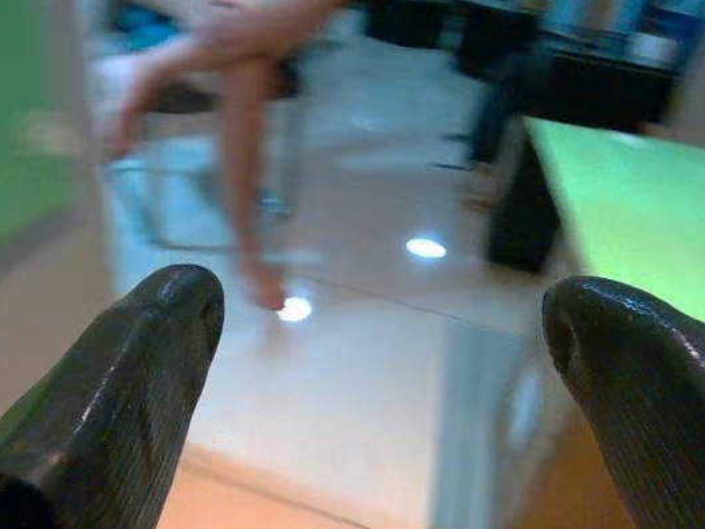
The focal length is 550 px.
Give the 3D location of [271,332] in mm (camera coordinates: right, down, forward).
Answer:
(-154, 130, 1053)

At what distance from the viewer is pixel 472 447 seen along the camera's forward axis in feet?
3.00

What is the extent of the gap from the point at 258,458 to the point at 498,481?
0.38 m

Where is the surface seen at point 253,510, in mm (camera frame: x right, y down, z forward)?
(-144, 358, 802)

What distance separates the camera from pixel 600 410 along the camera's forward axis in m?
0.09

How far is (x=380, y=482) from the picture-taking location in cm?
85.3

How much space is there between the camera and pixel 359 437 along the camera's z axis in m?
0.90

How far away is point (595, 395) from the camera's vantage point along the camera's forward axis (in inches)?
3.43

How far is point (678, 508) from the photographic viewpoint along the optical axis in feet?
0.23

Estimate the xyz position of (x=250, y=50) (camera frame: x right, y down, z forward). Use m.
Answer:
(-0.178, -0.374, 0.941)

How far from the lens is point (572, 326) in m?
0.09

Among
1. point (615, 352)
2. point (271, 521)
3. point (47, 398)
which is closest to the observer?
point (47, 398)

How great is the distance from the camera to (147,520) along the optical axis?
2.86 inches

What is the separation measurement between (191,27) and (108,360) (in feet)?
3.60

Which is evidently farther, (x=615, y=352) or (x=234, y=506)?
(x=234, y=506)

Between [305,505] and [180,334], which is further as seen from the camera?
[305,505]

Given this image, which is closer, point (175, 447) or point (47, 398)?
point (47, 398)

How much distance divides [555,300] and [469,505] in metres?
0.84

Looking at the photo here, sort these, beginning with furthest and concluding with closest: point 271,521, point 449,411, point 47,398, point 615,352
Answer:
point 449,411
point 271,521
point 615,352
point 47,398

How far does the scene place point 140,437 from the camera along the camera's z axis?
6.8cm

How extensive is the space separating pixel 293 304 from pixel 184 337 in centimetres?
105.1

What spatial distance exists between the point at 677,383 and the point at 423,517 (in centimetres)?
84.2

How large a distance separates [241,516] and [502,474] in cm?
39.6
